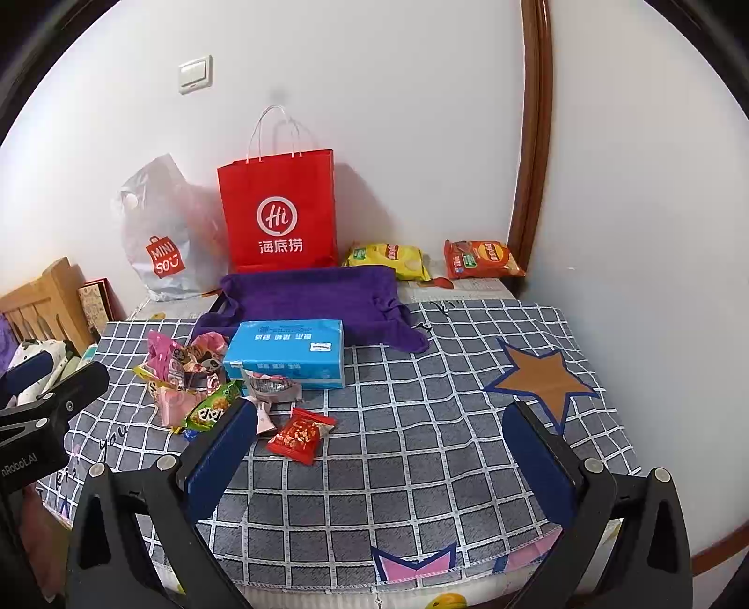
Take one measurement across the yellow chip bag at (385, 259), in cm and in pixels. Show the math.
True size ≈ 16.6 cm
Endpoints: (348, 255), (424, 265)
Apparent size = √((424 − 348)² + (265 − 255)²) = 77 px
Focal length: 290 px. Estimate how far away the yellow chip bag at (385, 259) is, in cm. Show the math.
Distance = focal length × true size / apparent size = 290 × 16.6 / 77 = 62.5 cm
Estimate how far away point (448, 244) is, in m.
0.69
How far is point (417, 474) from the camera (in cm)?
26.9
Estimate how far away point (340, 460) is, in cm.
27.7
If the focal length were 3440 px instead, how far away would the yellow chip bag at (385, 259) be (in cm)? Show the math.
Distance = focal length × true size / apparent size = 3440 × 16.6 / 77 = 741.6 cm
